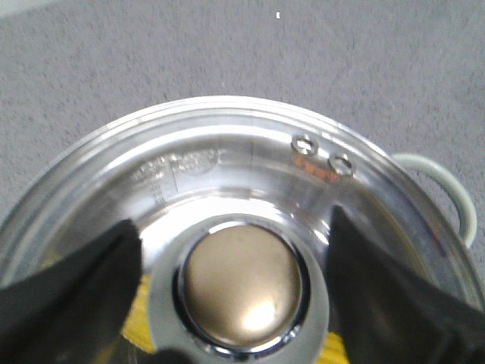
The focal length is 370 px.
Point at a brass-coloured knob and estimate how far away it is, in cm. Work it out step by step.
Pixel: (241, 291)
Edge pixels: (242, 225), (242, 347)
Size in pixels = 347 − 225 = 122 px
Physical size ≈ 3.8 cm
Depth = focal length × physical size / size in pixels = 370 × 3.8 / 122 = 11.5 cm
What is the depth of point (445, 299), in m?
0.075
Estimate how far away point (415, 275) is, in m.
0.083
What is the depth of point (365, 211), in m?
0.224
